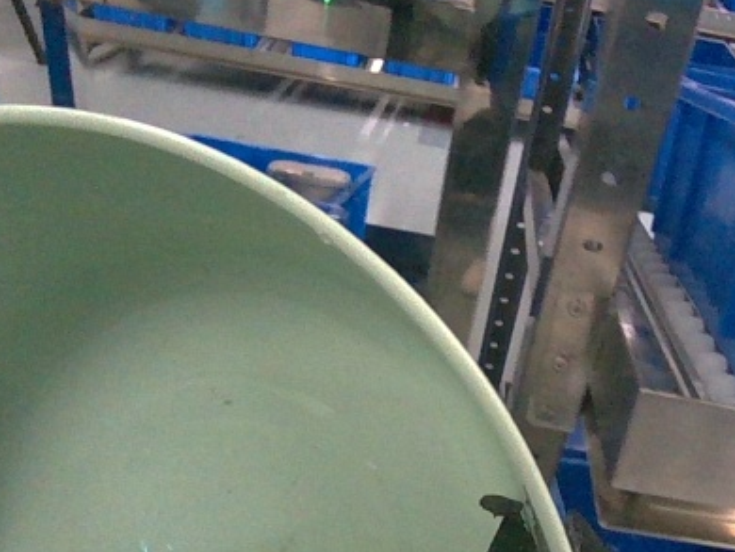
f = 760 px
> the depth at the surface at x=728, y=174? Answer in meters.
0.600 meters
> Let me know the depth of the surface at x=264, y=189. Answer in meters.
0.071 meters
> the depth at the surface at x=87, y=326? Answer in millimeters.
117 millimeters
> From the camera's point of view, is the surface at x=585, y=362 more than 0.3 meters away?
yes
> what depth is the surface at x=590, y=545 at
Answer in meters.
0.079 meters
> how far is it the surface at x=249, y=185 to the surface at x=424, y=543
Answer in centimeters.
5.9 centimeters
